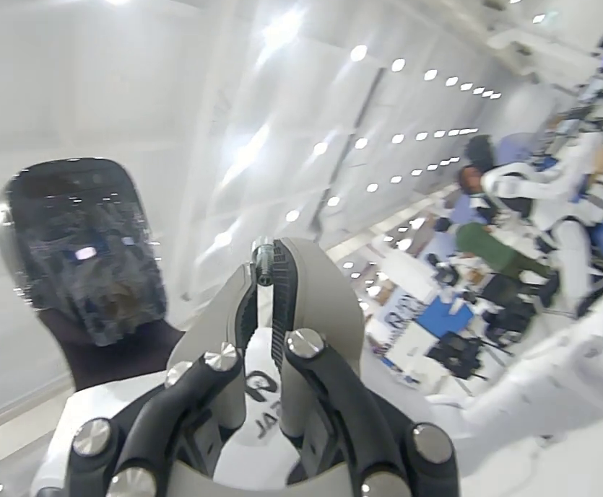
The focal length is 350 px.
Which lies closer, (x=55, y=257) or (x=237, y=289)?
(x=237, y=289)

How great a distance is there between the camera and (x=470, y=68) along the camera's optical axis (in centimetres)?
695.8

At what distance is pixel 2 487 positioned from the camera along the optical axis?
9.903ft

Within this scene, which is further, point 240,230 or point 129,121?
point 240,230

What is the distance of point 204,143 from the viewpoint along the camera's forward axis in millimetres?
3608

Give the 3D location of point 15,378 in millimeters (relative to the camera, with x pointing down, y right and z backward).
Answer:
(1397, -3037, -3213)

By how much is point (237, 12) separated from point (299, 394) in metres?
3.839

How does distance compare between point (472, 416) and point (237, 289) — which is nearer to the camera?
point (237, 289)

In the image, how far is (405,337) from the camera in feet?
14.953

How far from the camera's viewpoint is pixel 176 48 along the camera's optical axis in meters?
2.907

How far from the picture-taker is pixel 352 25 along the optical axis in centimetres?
434.6

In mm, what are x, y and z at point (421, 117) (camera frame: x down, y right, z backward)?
(-2413, 2234, -6781)

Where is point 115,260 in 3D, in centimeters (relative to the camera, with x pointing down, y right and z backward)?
(1.2, -19.9, -35.6)

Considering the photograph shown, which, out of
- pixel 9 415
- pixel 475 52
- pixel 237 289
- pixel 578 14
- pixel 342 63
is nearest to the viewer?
pixel 237 289

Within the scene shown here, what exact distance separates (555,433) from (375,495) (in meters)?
0.611

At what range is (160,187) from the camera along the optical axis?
11.411 feet

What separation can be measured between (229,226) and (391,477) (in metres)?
4.625

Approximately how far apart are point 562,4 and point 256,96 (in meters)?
5.254

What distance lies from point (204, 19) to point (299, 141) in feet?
6.667

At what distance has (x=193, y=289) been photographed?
15.372 feet

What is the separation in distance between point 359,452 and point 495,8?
7814 mm

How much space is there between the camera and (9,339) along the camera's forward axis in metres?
2.970

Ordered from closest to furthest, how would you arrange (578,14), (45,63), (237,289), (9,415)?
(237,289) < (45,63) < (9,415) < (578,14)
